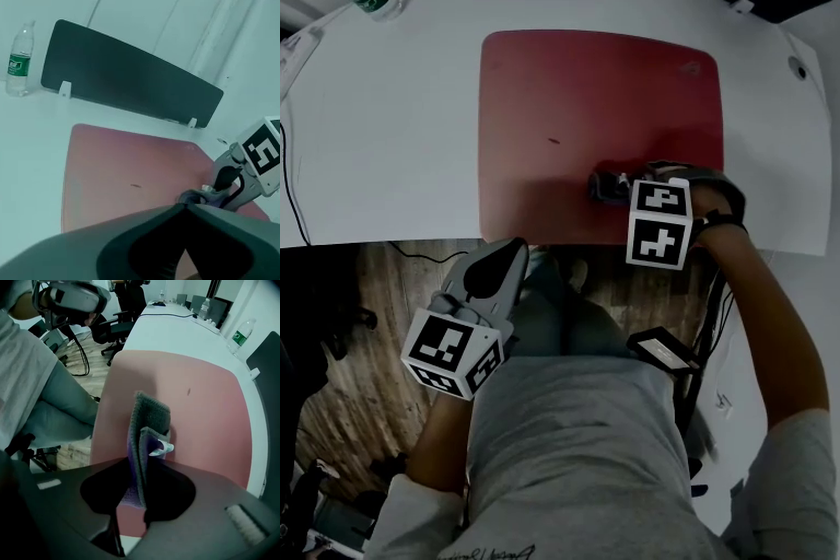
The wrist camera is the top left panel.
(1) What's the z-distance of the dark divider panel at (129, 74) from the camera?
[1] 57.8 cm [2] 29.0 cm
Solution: [1]
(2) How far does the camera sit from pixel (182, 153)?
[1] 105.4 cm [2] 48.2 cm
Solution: [2]
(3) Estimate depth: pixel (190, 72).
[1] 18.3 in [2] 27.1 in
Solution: [2]
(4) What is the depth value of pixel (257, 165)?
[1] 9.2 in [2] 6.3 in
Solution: [2]
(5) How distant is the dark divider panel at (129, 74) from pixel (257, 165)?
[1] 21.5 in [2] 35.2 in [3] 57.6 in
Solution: [1]
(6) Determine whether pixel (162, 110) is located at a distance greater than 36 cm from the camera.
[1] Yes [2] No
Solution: [1]
